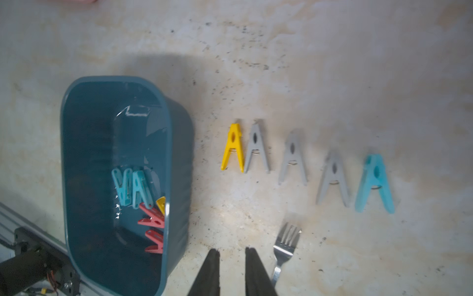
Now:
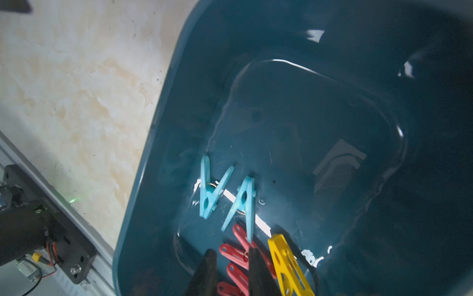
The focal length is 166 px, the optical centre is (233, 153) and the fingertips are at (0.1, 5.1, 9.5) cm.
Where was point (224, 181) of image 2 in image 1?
[125, 178]
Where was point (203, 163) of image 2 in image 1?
[114, 173]
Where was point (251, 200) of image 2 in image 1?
[141, 183]
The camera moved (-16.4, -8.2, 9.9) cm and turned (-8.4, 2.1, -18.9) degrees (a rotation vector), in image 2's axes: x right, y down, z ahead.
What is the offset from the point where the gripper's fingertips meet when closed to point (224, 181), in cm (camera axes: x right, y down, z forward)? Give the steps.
Match in image 1: (125, 178)
Lens distortion: small
With the camera's turn undone = (125, 178) rotated by (8.4, -2.1, 18.9) degrees = (117, 116)
Parallax in x = 117 - 224 = -107 px
Pixels from centre = 117 - 233 = -116 px
Depth = (focal length × move right - pixels from centre × move ahead) / parallax = (166 × (-16.4) - (-116) × 9.9) / (-107) = (-2722.4 - (-1148.4)) / (-107) = -1574 / (-107) = 14.7 cm
Right of the camera ≈ -0.8 cm
Down from the camera ≈ 2.3 cm
From the fingertips = (right, down, depth) - fingertips = (-0.8, 2.3, 14.7) - (0.1, 5.1, 9.5) = (-0.9, -2.8, 5.2) cm
Between the fingers? no
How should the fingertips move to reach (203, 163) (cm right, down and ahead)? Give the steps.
Match in image 1: (114, 173)
Lens distortion: small
With the camera's turn undone = (114, 173) rotated by (8.4, -2.1, 18.9) degrees = (107, 107)
Parallax in x = 107 - 203 = -96 px
Pixels from centre = 107 - 233 = -126 px
Depth = (focal length × move right - pixels from centre × move ahead) / parallax = (166 × (-16.4) - (-126) × 9.9) / (-96) = (-2722.4 - (-1247.4)) / (-96) = -1475 / (-96) = 15.4 cm
Right of the camera = (x - centre x) × depth / focal length = (203 - 233) × 15.4 / 166 = -2.8 cm
Down from the camera = (y - centre y) × depth / focal length = (163 - 153) × 15.4 / 166 = 0.9 cm
From the fingertips = (right, down, depth) - fingertips = (-2.8, 0.9, 15.4) - (0.1, 5.1, 9.5) = (-2.9, -4.2, 5.9) cm
Between the fingers? no
